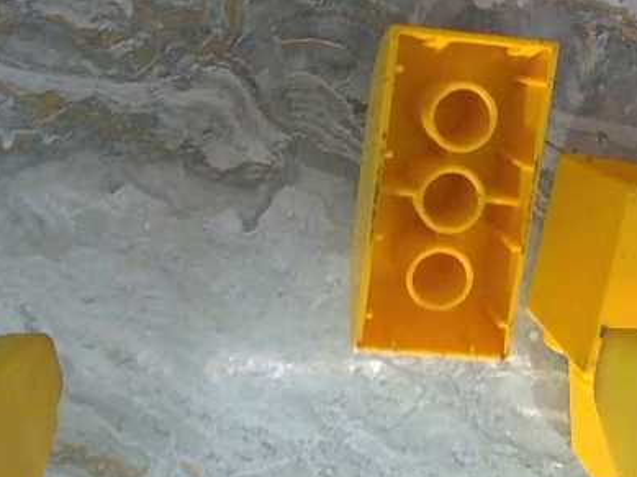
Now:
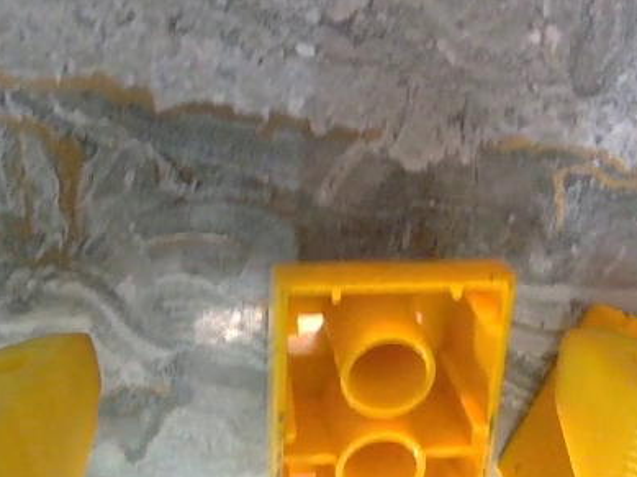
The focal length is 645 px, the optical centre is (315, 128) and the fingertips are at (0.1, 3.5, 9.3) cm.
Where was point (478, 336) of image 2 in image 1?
[527, 102]
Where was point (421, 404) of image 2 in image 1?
[485, 145]
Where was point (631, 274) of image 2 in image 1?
out of view
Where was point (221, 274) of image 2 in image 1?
[333, 76]
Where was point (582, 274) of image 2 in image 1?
[607, 110]
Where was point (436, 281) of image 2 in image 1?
[500, 42]
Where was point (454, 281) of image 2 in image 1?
[513, 43]
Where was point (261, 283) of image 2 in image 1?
[363, 85]
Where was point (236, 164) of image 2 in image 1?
out of view
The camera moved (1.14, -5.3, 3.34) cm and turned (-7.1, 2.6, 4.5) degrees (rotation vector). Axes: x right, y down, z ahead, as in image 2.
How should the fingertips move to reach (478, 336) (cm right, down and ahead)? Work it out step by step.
In image 1: (527, 102)
Lens distortion: small
With the camera's turn undone = (527, 102) rotated by (7.1, -2.6, -4.5) degrees = (492, 7)
Parallax in y = 7 - 336 = -329 px
Pixels from centre = 7 - 128 = -121 px
Depth = (focal length × move down - pixels from centre × move ahead) / parallax = (645 × (-5.3) - (-121) × 3.34) / (-329) = (-3418.5 - (-404.14)) / (-329) = -3014.36 / (-329) = 9.2 cm
Right of the camera = (x - centre x) × depth / focal length = (478 - 315) × 9.2 / 645 = 2.3 cm
Down from the camera = (y - centre y) × depth / focal length = (336 - 128) × 9.2 / 645 = 3.0 cm
From the fingertips = (right, down, depth) - fingertips = (2.3, 3.0, 9.2) - (0.1, 3.5, 9.3) = (2.2, -0.5, -0.1) cm
Is that point where the fingertips would close? maybe
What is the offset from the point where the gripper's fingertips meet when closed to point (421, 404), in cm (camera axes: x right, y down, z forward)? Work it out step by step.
In image 1: (485, 145)
Lens distortion: small
With the camera's turn undone = (485, 145) rotated by (7.1, -2.6, -4.5) degrees = (453, 53)
Parallax in y = 53 - 404 = -351 px
Pixels from centre = 53 - 128 = -75 px
Depth = (focal length × move down - pixels from centre × move ahead) / parallax = (645 × (-5.3) - (-75) × 3.34) / (-351) = (-3418.5 - (-250.5)) / (-351) = -3168 / (-351) = 9.0 cm
Right of the camera = (x - centre x) × depth / focal length = (421 - 315) × 9.0 / 645 = 1.5 cm
Down from the camera = (y - centre y) × depth / focal length = (404 - 128) × 9.0 / 645 = 3.9 cm
From the fingertips = (right, down, depth) - fingertips = (1.5, 3.9, 9.0) - (0.1, 3.5, 9.3) = (1.4, 0.4, -0.3) cm
Is that point where the fingertips would close? yes
